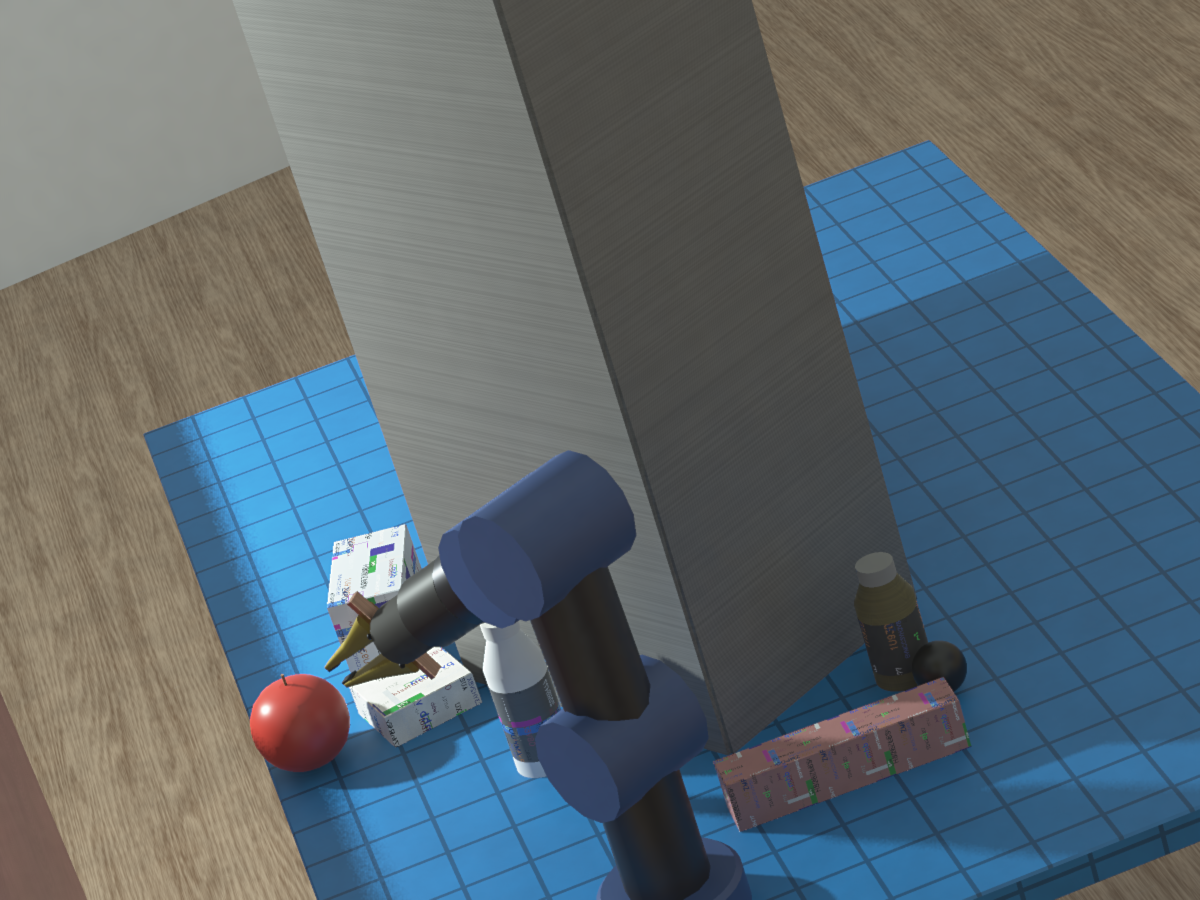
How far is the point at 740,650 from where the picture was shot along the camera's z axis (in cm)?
283.9

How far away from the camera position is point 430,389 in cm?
287.4

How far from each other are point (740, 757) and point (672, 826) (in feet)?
0.538

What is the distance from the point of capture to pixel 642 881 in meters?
2.631

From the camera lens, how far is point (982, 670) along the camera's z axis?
285.8 cm

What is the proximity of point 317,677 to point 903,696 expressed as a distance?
513 millimetres

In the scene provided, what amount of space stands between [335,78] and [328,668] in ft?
1.535

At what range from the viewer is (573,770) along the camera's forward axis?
8.486 ft

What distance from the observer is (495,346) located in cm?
278.0

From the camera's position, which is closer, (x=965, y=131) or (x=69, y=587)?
(x=69, y=587)

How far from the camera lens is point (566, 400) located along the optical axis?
108.37 inches

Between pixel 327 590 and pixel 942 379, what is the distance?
58.4cm

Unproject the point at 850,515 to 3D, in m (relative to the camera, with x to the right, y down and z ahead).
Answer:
(0.199, 0.052, 2.905)

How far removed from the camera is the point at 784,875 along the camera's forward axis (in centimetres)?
269.0

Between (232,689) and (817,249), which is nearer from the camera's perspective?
(817,249)

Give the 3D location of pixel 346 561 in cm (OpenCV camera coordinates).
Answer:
(-21.7, 9.5, 313.3)

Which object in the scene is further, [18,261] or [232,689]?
[18,261]
